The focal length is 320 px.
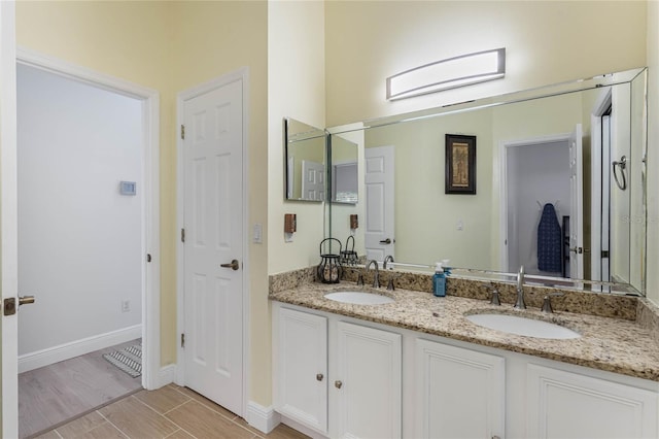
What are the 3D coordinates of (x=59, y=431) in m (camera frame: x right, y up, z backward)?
(-1.56, -1.22, -1.86)

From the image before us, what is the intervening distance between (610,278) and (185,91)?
2.73 meters

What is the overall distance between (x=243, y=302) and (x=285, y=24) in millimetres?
1731

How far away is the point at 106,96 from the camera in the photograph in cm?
306

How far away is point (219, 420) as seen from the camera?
77.5 inches

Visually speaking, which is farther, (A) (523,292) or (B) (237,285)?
(B) (237,285)

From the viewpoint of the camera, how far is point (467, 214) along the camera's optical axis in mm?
1832

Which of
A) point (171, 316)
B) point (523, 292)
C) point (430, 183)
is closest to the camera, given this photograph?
point (523, 292)

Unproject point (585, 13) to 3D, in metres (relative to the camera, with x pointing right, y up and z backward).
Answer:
(1.19, 0.96, -1.50)

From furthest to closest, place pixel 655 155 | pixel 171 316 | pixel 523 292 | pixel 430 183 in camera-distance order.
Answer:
pixel 171 316 → pixel 430 183 → pixel 523 292 → pixel 655 155

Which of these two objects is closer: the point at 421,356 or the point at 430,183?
the point at 421,356

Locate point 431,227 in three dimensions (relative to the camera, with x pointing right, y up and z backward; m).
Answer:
(0.62, -0.05, -1.94)

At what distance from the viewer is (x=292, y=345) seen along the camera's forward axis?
70.1 inches

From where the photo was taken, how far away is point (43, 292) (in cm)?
266

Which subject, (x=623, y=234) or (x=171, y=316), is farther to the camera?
(x=171, y=316)

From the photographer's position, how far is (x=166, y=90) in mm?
2379

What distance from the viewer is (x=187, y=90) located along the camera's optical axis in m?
2.29

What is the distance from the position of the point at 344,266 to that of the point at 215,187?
1018 millimetres

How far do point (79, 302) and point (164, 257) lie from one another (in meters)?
1.22

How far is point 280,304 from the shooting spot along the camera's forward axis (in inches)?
72.3

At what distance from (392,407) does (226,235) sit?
137 centimetres

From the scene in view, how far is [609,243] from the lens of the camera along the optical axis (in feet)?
4.81

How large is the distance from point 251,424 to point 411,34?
2.55 meters
